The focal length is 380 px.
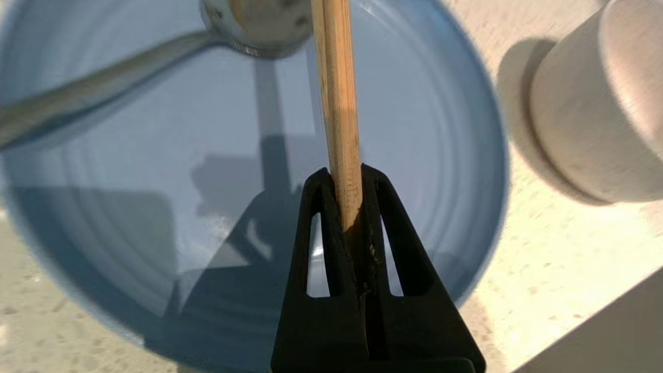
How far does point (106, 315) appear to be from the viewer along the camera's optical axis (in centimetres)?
10.8

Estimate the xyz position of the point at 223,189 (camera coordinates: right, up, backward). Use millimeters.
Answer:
(-42, -1, -147)

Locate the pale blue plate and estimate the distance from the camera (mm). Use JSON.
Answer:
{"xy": [123, 216], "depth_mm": 132}

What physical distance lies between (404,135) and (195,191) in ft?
0.321

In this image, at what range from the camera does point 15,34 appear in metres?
0.122

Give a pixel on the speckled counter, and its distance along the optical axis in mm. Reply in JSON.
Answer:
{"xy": [561, 263], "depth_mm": 203}

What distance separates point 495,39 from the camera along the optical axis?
24.2cm

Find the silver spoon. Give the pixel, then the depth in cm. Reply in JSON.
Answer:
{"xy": [123, 82], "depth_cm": 14.5}

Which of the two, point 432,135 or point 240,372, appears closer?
point 240,372

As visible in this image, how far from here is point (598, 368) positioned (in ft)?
1.514

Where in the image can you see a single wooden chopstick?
[339, 99]

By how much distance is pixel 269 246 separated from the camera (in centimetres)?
14.7

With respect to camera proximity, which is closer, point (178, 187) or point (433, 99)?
point (178, 187)

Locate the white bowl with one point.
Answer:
[619, 105]

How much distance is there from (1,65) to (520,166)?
0.233 metres

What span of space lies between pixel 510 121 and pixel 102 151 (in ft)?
0.681

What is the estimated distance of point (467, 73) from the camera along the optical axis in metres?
0.185

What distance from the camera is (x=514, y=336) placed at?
17.8cm

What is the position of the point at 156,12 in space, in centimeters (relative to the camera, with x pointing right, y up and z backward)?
(-6.9, 6.9, -15.1)

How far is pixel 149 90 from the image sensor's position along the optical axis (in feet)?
0.488

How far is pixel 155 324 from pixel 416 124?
138 millimetres

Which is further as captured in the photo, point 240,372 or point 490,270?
point 490,270
